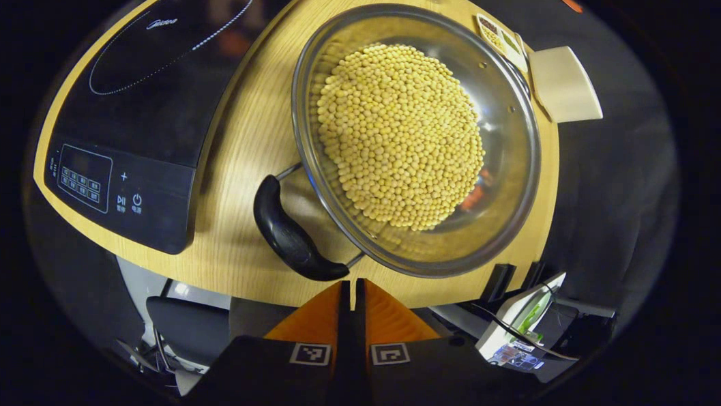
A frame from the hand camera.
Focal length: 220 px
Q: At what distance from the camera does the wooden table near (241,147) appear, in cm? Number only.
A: 14.4
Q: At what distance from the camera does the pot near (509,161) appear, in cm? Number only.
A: 18.9
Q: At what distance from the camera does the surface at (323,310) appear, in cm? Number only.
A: 10.1
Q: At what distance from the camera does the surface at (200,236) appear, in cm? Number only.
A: 14.5
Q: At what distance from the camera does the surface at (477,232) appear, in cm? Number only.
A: 18.5
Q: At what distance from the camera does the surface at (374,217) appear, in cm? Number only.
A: 18.1
